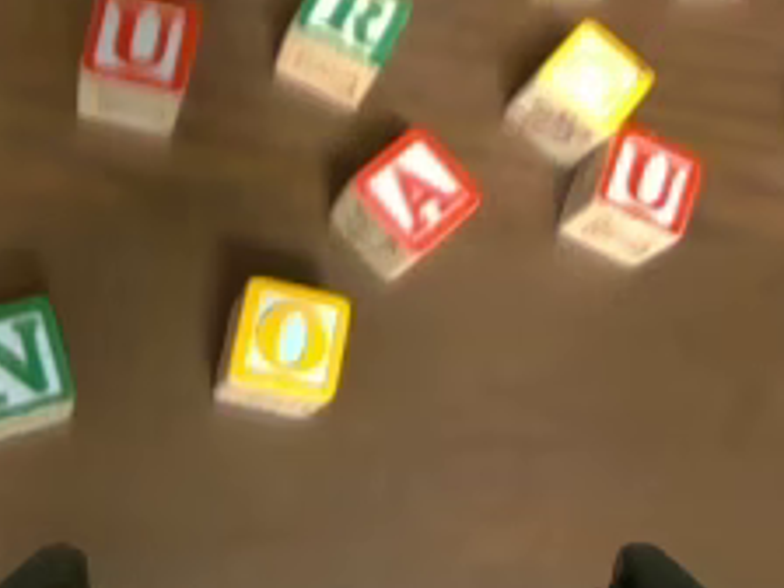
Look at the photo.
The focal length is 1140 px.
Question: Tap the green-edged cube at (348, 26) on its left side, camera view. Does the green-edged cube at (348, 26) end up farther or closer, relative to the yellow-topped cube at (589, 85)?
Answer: closer

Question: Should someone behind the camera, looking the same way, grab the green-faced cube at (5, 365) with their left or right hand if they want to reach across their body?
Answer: right

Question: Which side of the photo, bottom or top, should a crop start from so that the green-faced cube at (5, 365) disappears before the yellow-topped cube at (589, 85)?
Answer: bottom

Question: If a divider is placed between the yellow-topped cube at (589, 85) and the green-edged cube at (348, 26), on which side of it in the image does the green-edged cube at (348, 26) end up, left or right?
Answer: left

